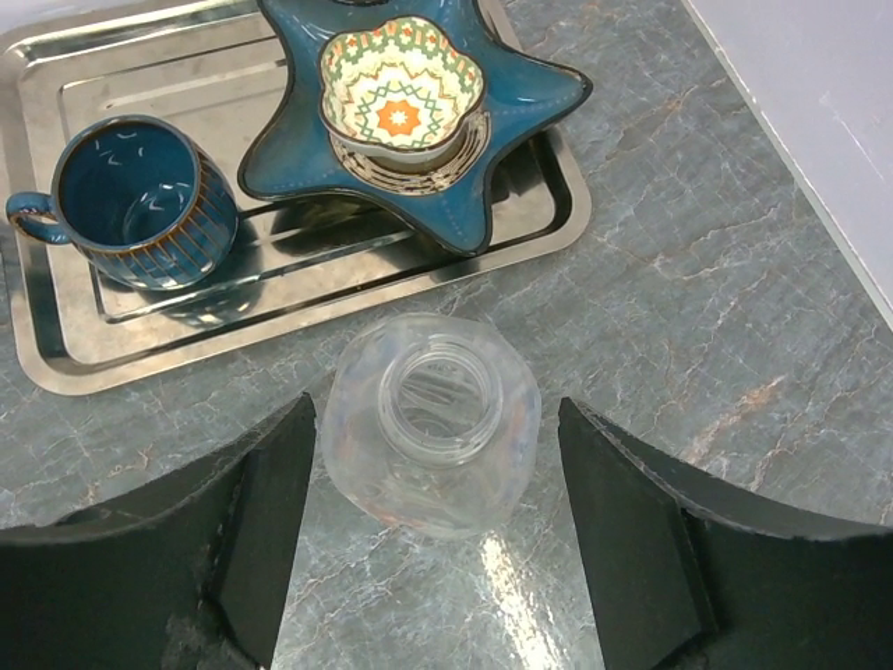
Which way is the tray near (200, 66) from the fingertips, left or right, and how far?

left: 16.3 cm

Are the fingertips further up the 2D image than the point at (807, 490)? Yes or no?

yes

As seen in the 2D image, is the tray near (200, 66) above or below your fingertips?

above

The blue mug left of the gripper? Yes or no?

yes

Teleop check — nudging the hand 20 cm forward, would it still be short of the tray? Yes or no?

yes

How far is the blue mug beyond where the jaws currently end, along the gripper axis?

18.8 cm

